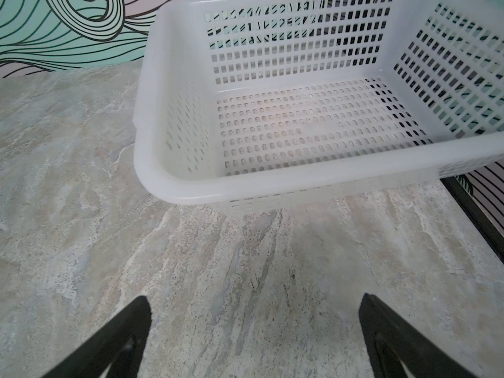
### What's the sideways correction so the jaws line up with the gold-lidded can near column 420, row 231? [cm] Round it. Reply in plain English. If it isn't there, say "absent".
absent

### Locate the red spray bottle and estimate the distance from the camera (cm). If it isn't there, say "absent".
absent

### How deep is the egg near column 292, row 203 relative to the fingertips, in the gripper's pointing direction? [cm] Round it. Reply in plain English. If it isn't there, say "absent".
absent

